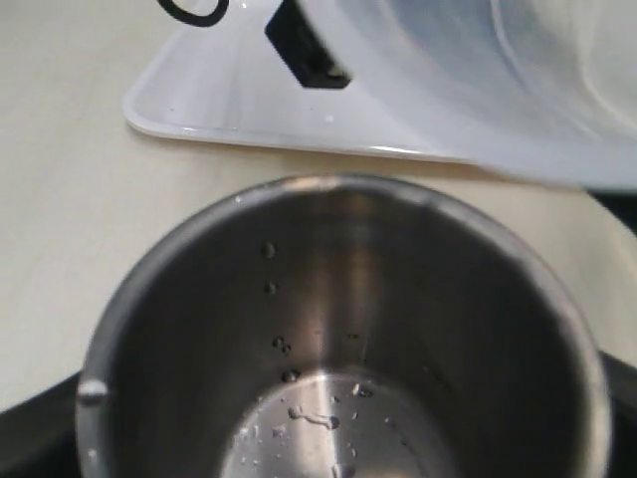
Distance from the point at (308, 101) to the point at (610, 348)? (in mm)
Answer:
184 mm
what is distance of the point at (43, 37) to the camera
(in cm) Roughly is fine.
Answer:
32 cm
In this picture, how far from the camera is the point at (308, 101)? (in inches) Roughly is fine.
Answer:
11 in
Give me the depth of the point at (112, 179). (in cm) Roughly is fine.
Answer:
23 cm
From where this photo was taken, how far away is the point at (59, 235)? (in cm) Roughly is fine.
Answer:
20 cm
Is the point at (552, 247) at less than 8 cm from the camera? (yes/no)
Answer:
No
